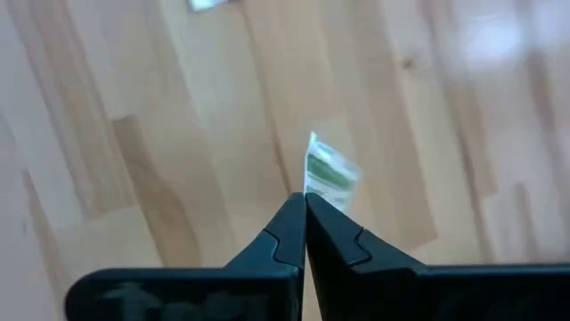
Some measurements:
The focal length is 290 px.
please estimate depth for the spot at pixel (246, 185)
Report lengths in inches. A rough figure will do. The depth is 7 inches.
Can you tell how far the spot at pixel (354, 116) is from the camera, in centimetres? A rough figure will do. 19 centimetres.
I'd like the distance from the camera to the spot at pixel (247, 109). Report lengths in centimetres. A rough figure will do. Depth: 17 centimetres.
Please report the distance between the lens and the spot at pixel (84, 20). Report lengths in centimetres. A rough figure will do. Somewhere near 15 centimetres.
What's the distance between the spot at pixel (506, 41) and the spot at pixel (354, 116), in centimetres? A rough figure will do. Approximately 14 centimetres.
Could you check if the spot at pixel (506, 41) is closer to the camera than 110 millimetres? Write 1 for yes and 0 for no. 0
